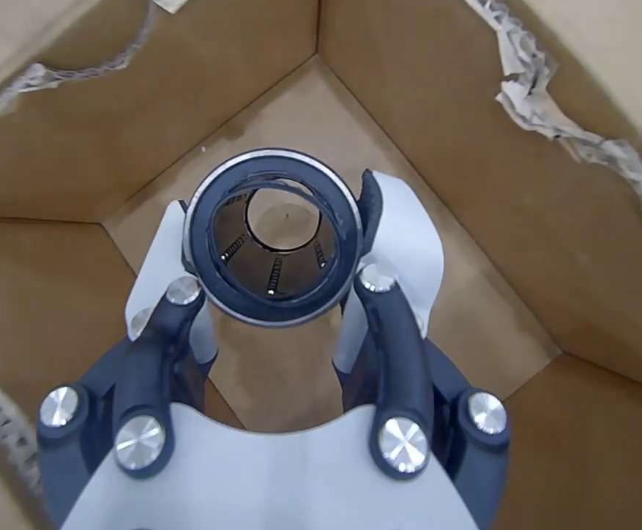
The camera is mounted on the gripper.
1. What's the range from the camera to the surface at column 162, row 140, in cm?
20.8 centimeters.
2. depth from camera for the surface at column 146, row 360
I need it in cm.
7.4 centimeters.
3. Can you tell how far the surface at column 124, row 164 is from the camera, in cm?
20.2 centimeters.
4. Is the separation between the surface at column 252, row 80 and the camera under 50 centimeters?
Yes.
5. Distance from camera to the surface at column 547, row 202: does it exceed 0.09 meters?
Yes.
